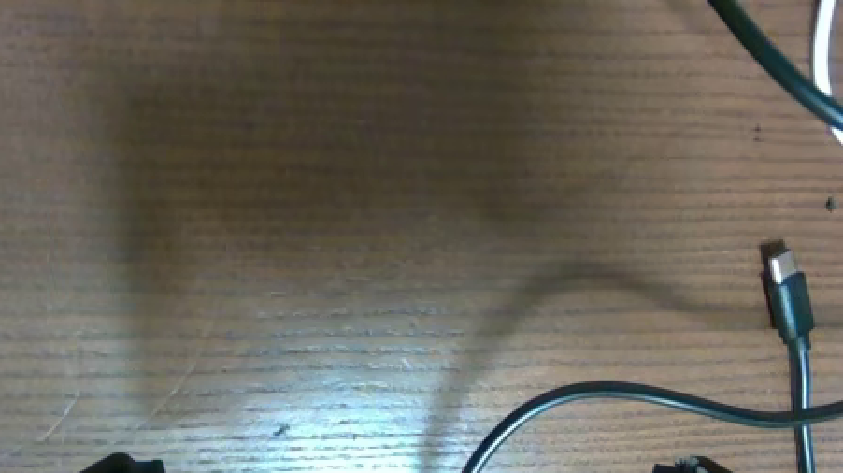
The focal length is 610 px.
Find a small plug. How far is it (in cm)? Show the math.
Location: (785, 285)
Endpoints: (778, 244), (796, 339)
Span in pixels = sqrt((796 - 778)**2 + (339 - 244)**2) = 97 px
Actual span ~ 2.6 cm
Depth = focal length * actual span / span in pixels = 610 * 2.6 / 97 = 16.4 cm
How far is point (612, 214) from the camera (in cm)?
15.4
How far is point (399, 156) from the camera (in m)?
0.144
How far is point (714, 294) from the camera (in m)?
0.161
